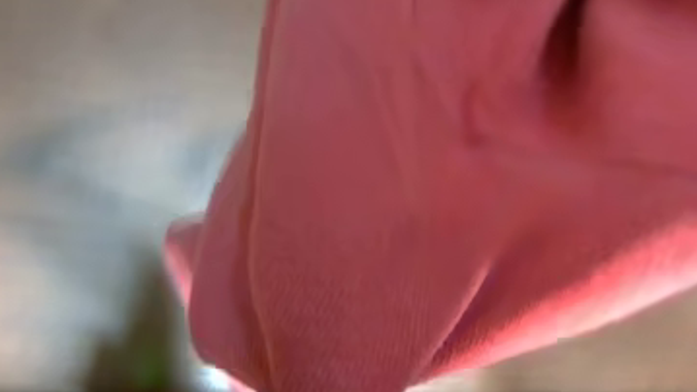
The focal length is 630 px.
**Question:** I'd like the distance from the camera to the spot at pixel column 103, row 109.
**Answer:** The camera is 345 mm from the spot at pixel column 103, row 109.

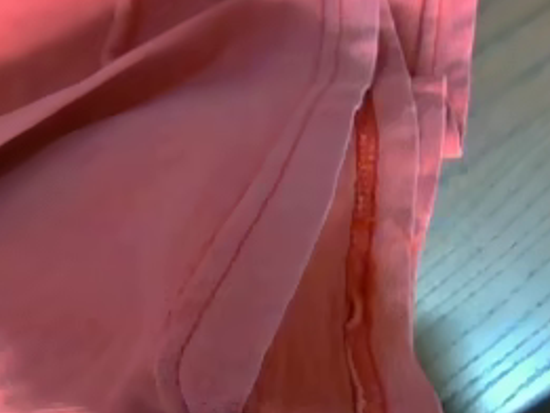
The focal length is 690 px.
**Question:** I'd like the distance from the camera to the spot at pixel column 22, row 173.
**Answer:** The camera is 259 mm from the spot at pixel column 22, row 173.

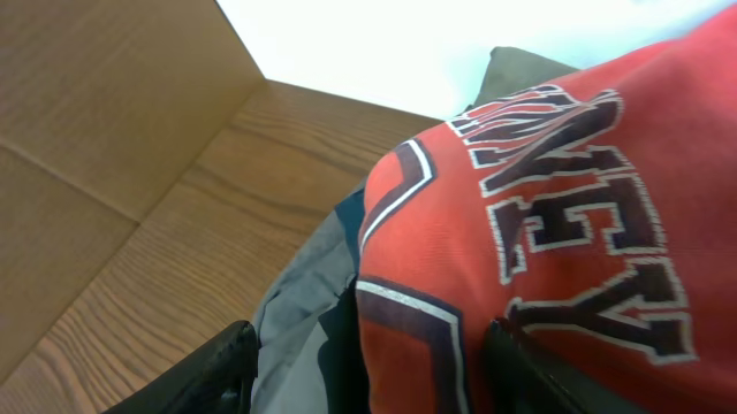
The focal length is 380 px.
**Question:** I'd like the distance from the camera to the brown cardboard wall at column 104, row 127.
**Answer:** The camera is 320 mm from the brown cardboard wall at column 104, row 127.

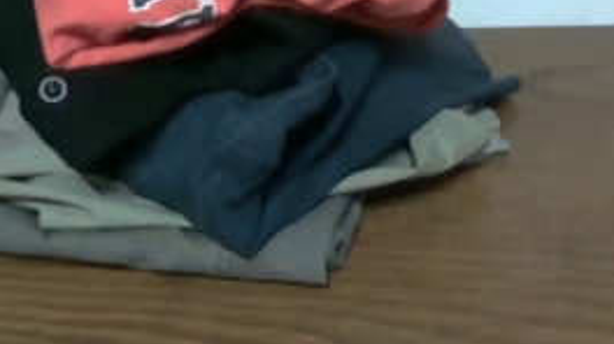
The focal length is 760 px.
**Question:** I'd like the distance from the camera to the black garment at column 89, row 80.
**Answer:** The camera is 359 mm from the black garment at column 89, row 80.

